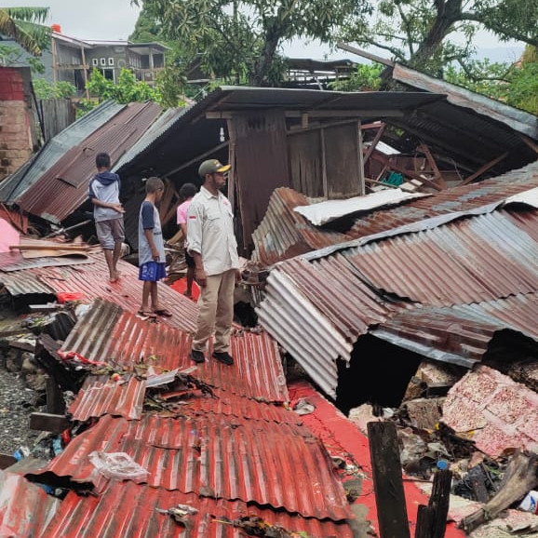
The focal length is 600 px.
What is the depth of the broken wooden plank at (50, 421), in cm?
359.8
